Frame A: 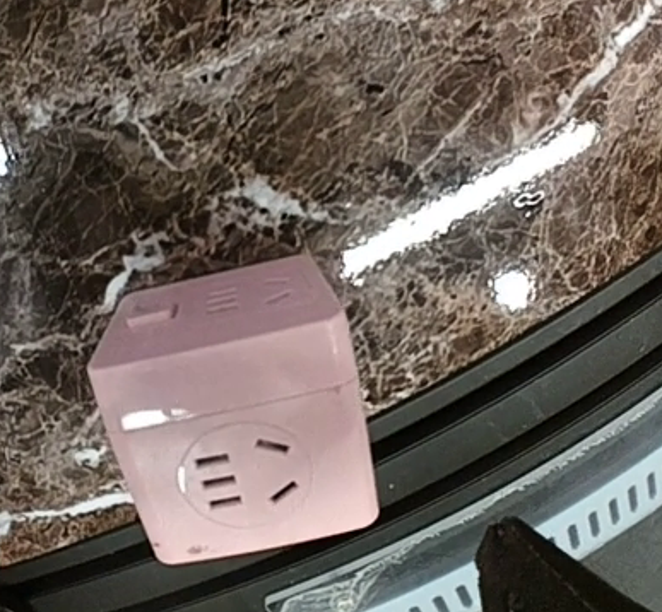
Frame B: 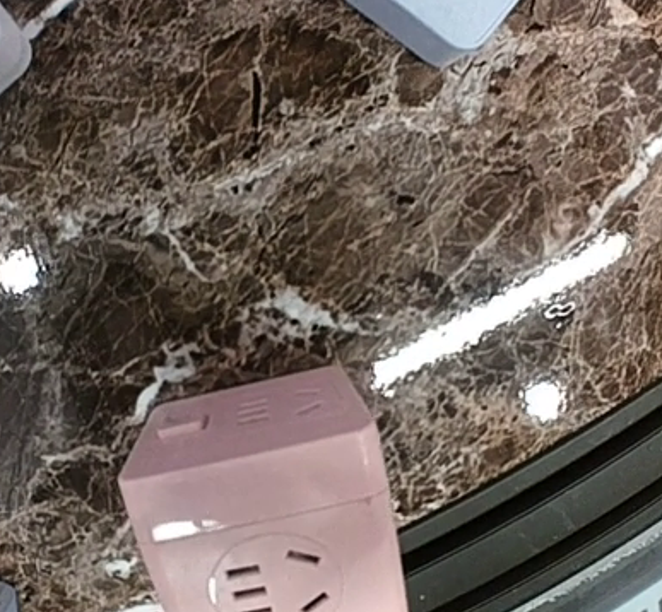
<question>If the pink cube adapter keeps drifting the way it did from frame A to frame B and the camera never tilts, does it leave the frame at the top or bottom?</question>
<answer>bottom</answer>
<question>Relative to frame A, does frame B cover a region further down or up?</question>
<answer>up</answer>
